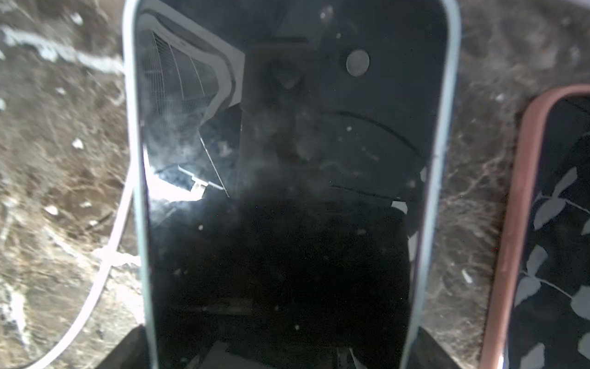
[INFO] estimated 3D distance, point <525, 264> to point <75, 66>: 21 centimetres.
[INFO] estimated depth of point <575, 248>: 13 centimetres.
[INFO] point-to-point distance point <575, 248>–point <504, 95>: 6 centimetres.
[INFO] farther object (point <525, 264> | point <412, 237>): Point <525, 264>.
[INFO] point <504, 95> distance to camera: 13 centimetres.
